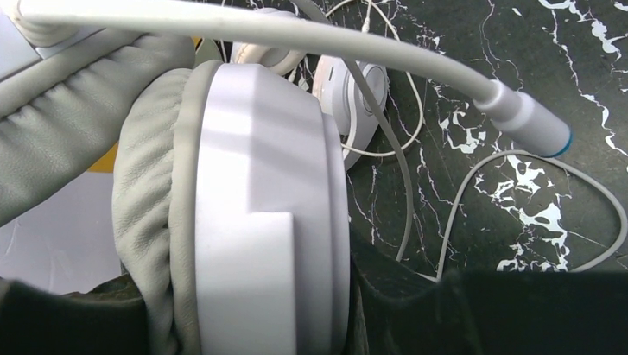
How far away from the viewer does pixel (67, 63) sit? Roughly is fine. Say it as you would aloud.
nine centimetres

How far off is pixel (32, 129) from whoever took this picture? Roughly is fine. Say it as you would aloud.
nine centimetres

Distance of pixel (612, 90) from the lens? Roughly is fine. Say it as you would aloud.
twenty-eight centimetres

